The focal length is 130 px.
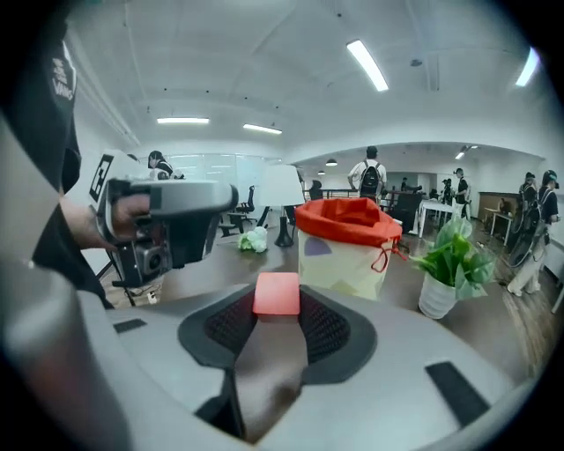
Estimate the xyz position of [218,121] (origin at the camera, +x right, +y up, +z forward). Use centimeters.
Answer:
(-210.2, 336.3, 362.1)

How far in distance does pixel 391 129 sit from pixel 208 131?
528.6 cm

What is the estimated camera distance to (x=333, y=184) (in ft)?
15.76

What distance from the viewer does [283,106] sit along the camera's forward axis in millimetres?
3262

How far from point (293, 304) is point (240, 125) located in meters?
5.43

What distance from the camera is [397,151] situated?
329.6 centimetres

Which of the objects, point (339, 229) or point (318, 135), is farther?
point (318, 135)

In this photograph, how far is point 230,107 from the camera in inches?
118.46

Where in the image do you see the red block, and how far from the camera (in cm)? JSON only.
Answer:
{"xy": [277, 292], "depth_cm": 9.3}

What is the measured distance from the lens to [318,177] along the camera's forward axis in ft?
16.81

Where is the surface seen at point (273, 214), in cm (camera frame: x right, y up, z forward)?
(-25.3, 22.6, 442.3)

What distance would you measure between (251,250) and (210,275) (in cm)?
22.9

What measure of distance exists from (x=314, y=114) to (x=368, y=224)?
5084mm

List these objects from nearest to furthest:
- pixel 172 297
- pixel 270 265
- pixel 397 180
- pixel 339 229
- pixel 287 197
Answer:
pixel 339 229, pixel 172 297, pixel 270 265, pixel 287 197, pixel 397 180

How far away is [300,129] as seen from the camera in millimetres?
4318

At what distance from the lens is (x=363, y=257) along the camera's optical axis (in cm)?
15.6

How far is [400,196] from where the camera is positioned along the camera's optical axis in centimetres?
191.3

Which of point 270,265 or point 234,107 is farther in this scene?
point 234,107
